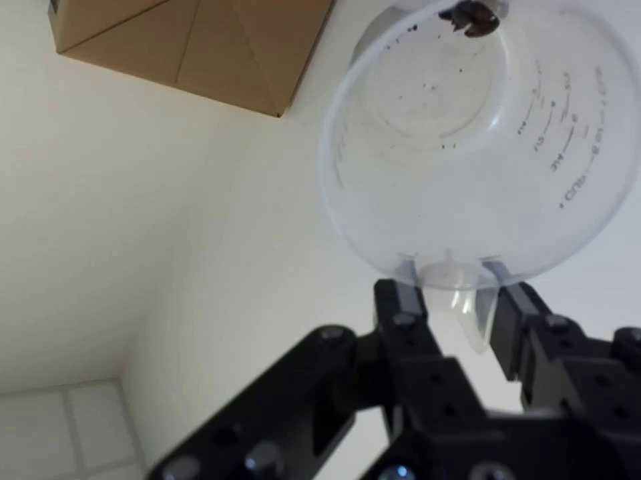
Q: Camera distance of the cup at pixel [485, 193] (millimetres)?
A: 172 mm
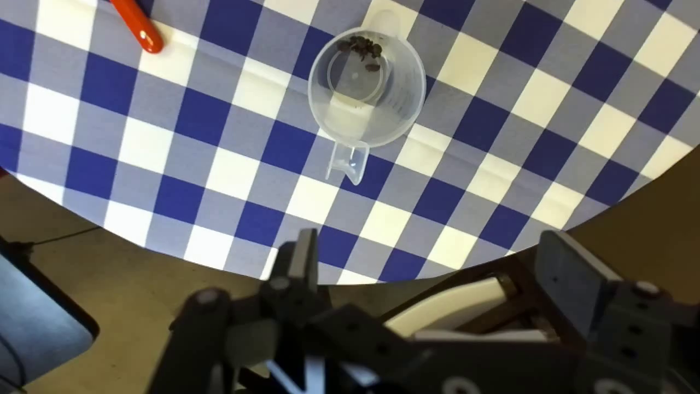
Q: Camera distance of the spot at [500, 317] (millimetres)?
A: 766 mm
